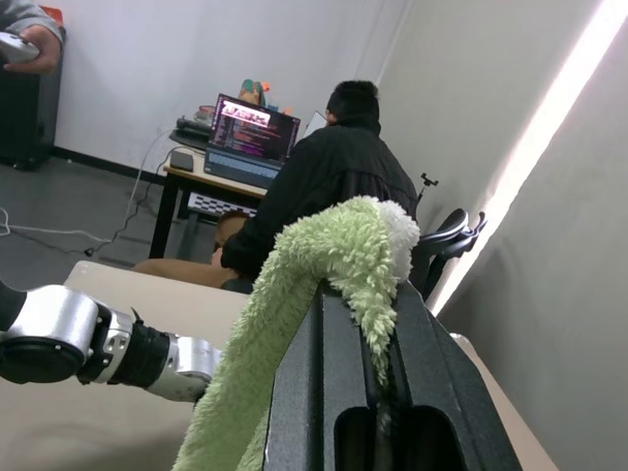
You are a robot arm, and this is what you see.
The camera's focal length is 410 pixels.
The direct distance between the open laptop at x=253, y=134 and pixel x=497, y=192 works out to 87 cm.
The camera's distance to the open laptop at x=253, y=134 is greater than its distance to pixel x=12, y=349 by 122 cm.
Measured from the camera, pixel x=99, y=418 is 44 cm away.
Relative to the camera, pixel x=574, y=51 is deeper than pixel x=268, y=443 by 107 cm.
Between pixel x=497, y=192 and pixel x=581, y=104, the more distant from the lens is pixel x=497, y=192.
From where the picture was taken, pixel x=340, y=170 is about 101 cm away.
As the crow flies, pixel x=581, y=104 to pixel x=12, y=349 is 127 cm.
